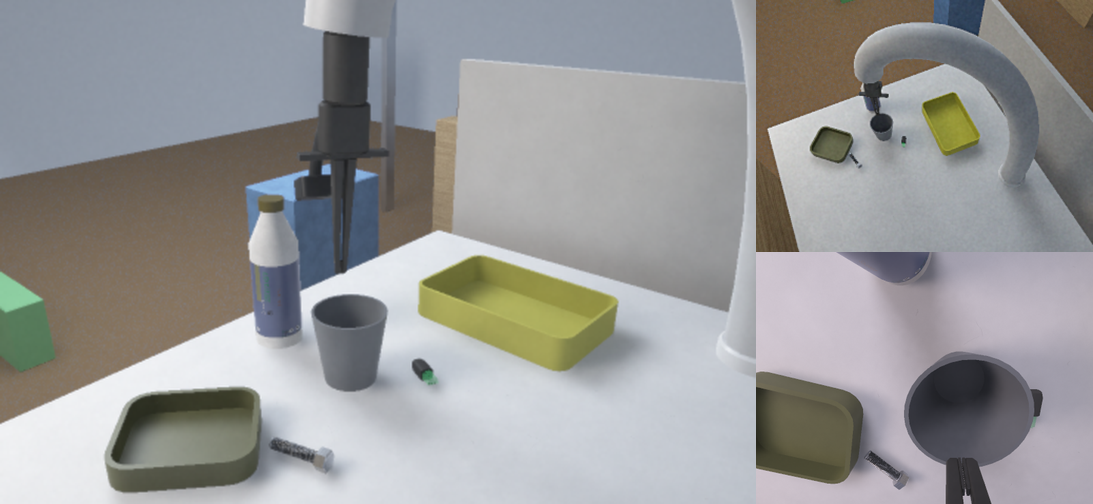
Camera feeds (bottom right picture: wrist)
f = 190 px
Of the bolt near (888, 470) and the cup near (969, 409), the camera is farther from the bolt.
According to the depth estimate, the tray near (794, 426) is 23 cm from the camera.
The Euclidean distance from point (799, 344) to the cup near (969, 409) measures 18 cm.
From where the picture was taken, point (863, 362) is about 20 cm away.
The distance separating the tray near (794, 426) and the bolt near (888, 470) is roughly 13 cm.
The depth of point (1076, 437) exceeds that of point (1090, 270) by 5 cm.
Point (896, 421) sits 22 cm from the camera.
